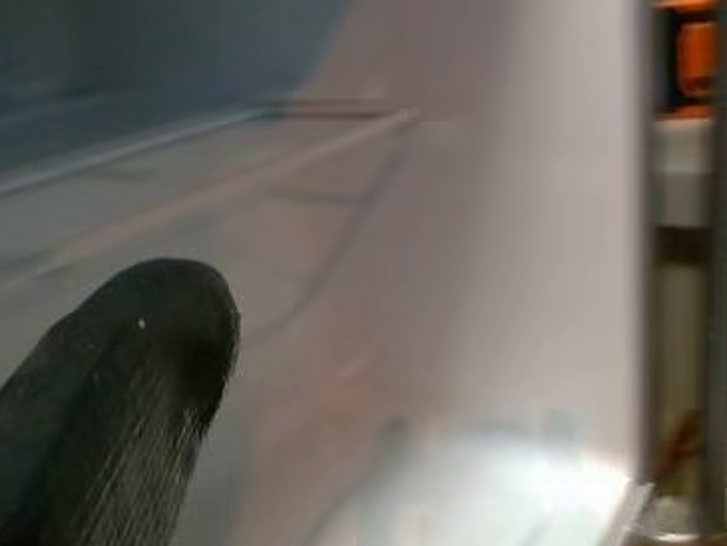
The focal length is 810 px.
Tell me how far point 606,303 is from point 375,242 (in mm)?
123

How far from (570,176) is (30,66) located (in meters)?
0.314

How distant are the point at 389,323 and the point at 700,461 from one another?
0.557 feet

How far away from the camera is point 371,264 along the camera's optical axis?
1.417 ft

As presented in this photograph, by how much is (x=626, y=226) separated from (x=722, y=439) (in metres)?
0.111

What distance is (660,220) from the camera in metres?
0.350

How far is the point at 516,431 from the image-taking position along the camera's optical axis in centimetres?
42.2

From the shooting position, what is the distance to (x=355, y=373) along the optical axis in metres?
0.462

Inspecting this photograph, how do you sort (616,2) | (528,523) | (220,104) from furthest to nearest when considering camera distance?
(220,104) → (528,523) → (616,2)

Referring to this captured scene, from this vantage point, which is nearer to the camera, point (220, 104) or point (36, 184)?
point (36, 184)

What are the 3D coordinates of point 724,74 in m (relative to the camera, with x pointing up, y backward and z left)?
(0.079, -0.308, -0.144)

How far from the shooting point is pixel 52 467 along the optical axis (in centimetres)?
6.3

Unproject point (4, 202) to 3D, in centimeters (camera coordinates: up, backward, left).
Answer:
(2.8, -32.0, 13.7)

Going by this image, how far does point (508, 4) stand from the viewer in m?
0.342

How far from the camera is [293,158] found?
0.362 meters

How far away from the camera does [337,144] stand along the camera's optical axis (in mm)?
380

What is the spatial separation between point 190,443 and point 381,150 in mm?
324

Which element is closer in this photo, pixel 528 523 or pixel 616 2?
pixel 616 2

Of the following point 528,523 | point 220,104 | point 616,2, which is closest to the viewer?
point 616,2

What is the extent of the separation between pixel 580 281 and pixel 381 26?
152mm

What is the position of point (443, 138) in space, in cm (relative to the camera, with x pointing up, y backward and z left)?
(6.4, -38.3, -3.8)

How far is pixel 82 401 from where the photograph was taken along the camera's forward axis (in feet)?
0.223

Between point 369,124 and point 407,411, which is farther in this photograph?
point 407,411
